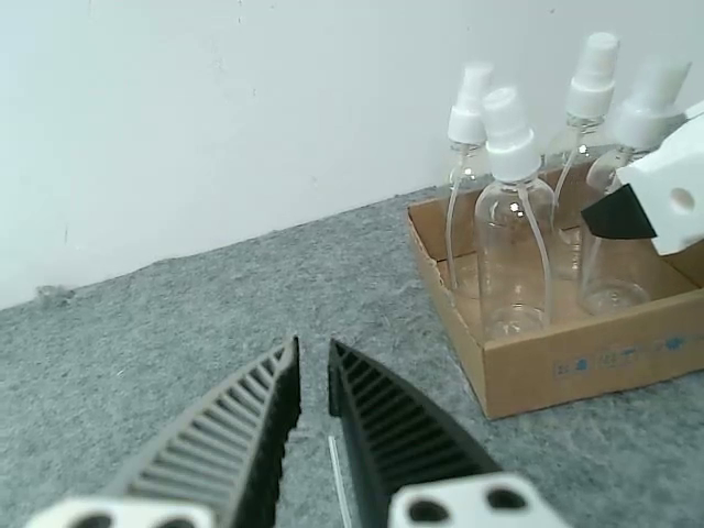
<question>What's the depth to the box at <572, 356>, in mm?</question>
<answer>235 millimetres</answer>
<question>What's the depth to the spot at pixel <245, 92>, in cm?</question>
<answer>42.2 centimetres</answer>
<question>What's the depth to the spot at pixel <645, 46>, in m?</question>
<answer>0.474 metres</answer>
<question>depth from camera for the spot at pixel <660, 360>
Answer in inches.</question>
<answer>9.6 inches</answer>
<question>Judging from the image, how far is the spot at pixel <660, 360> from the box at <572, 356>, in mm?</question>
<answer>47 millimetres</answer>
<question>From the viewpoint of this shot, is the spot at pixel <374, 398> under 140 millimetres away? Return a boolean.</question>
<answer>true</answer>
